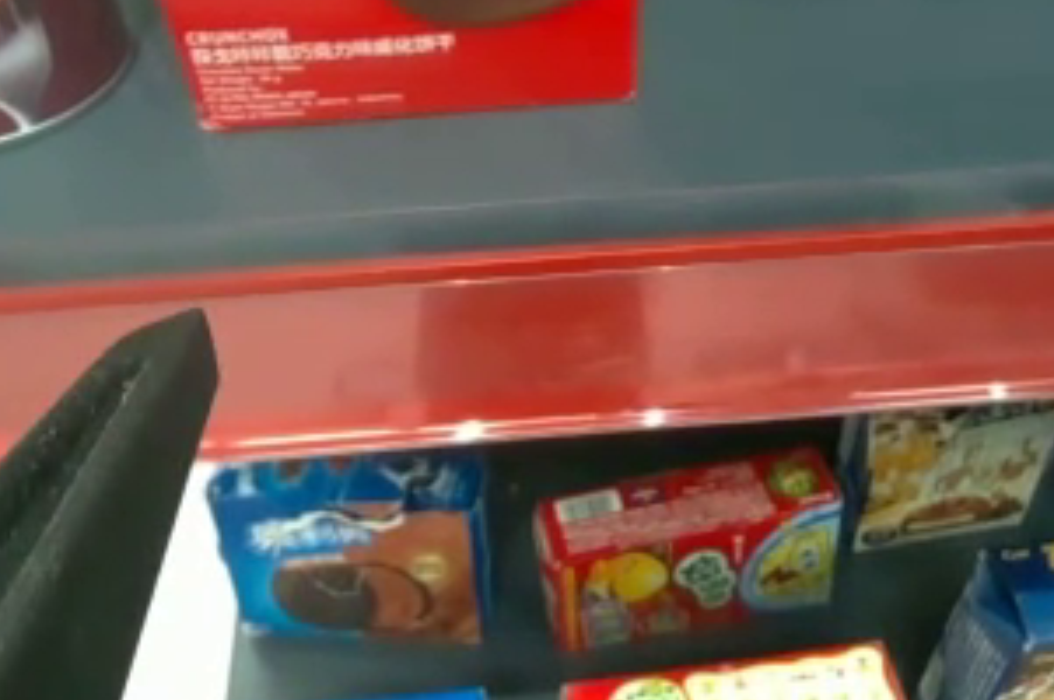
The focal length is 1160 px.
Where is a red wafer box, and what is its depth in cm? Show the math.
Location: (681, 551)
Edge pixels: (545, 575), (838, 524)
Size in the image = √((838 − 545)² + (575 − 524)²) = 297 px
Actual size ≈ 12.2 cm
Distance = focal length × actual size / size in the image = 1160 × 12.2 / 297 = 47.6 cm
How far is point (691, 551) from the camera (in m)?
0.468
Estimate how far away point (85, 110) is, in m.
0.220
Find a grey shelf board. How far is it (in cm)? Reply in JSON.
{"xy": [1006, 33], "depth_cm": 23.9}
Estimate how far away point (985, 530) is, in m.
0.526
